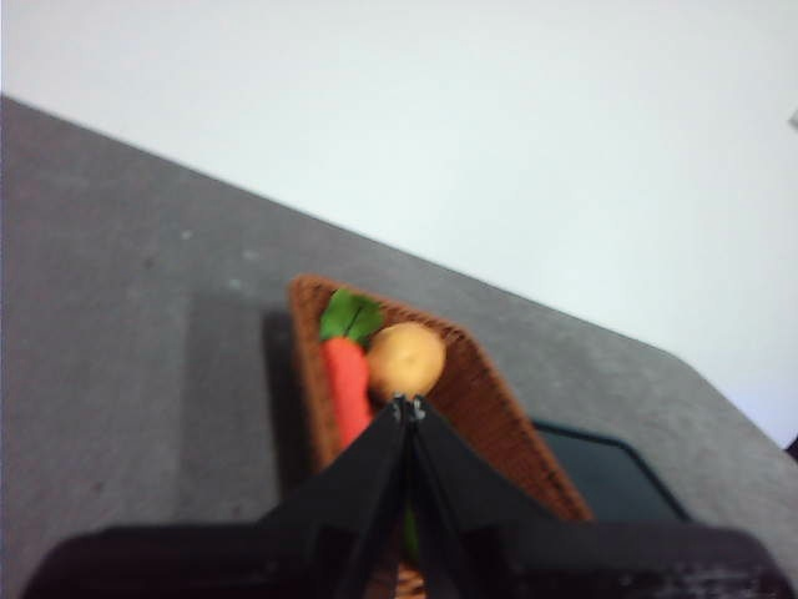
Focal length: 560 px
lateral correction for the brown wicker basket located at x=485, y=398:
6.6 centimetres right.
